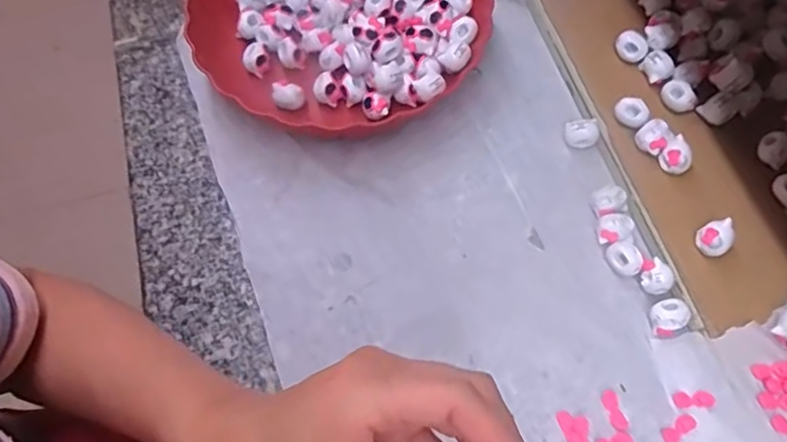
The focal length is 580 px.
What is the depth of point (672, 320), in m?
0.388
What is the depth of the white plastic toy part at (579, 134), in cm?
45.8
